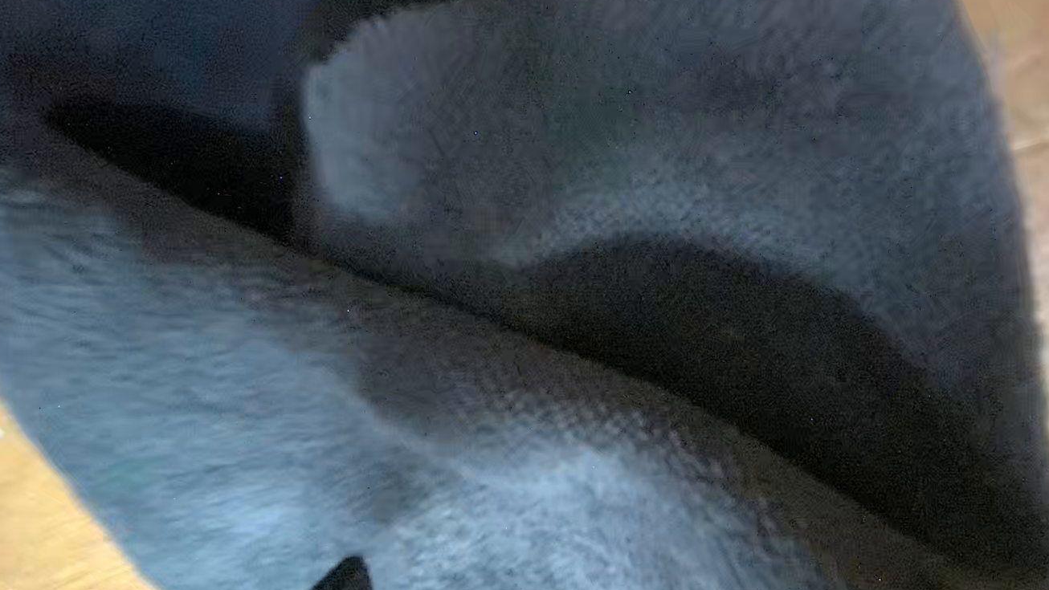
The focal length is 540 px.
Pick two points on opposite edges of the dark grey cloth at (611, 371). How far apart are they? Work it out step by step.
Actual size ≈ 20.0 cm
Edges: (92, 510), (1024, 261)
Apparent size = √((1024 − 92)² + (510 − 261)²) = 965 px
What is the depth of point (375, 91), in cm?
9.8
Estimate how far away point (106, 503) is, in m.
0.125
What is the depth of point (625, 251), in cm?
9.7
